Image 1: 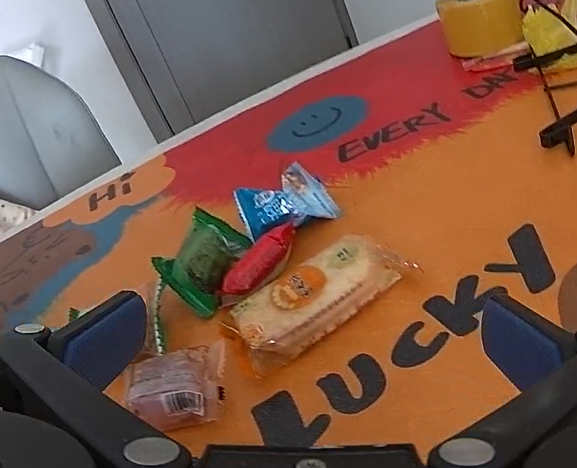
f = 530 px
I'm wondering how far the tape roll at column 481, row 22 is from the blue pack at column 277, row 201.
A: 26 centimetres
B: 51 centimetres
A
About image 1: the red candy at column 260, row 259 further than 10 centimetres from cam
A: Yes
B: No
A
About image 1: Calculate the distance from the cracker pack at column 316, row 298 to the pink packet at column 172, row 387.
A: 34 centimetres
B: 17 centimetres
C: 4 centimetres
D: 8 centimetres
D
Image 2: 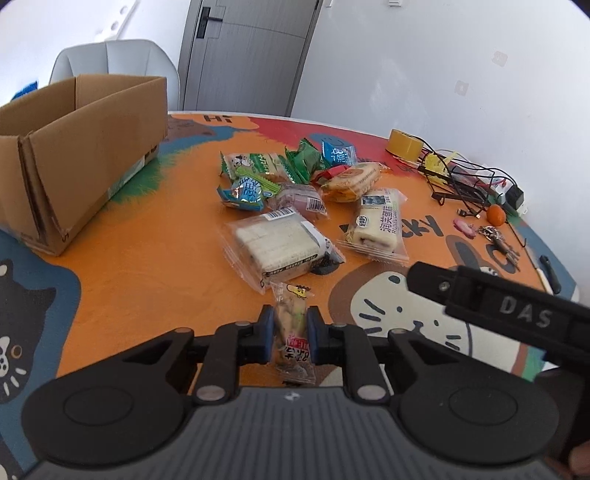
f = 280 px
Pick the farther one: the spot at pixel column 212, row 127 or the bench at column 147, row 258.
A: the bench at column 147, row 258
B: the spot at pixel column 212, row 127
B
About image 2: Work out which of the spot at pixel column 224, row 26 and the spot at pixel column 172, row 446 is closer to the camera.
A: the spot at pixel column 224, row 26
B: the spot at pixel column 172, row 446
B
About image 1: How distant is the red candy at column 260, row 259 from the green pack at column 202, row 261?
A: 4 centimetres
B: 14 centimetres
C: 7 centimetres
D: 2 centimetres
A
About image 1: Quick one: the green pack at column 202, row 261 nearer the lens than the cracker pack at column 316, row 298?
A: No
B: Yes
A
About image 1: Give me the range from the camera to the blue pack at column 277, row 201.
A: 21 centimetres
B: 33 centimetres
B
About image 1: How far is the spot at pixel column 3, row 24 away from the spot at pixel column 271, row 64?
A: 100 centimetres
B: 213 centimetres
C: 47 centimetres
A
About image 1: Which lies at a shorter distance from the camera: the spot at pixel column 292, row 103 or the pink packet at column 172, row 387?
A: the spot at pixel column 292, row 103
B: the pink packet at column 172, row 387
B
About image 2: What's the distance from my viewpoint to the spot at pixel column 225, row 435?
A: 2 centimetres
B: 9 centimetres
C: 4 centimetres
C
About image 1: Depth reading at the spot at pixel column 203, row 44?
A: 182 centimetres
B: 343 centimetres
A
